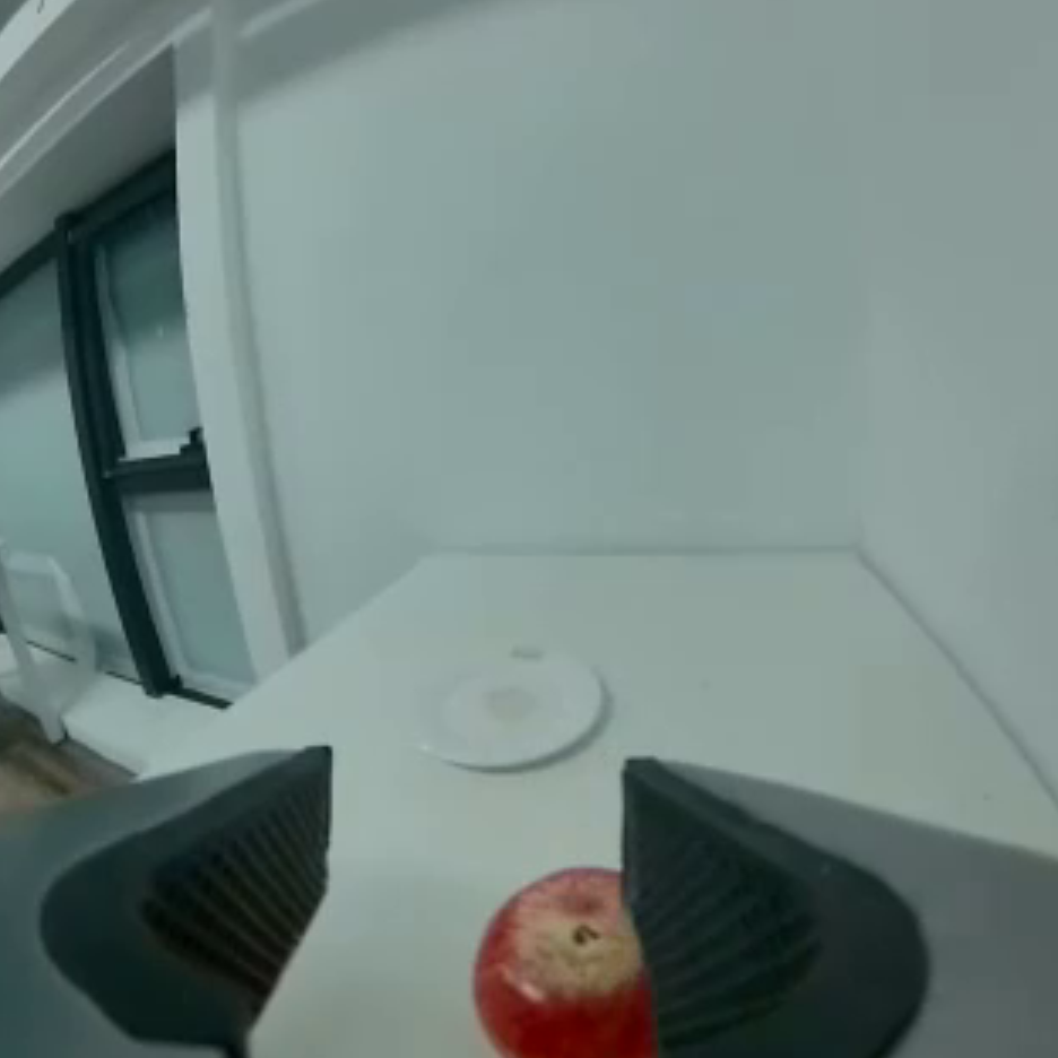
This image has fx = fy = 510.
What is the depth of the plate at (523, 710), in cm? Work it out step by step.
Real size ≈ 13.3 cm
Opposite edges: (428, 708), (601, 708)
Size in pixels = 601 - 428 = 173 px
Distance = focal length * real size / size in pixels = 510 * 13.3 / 173 = 39.2 cm
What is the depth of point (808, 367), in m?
0.554
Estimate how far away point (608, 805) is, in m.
0.274
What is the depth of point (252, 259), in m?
0.819
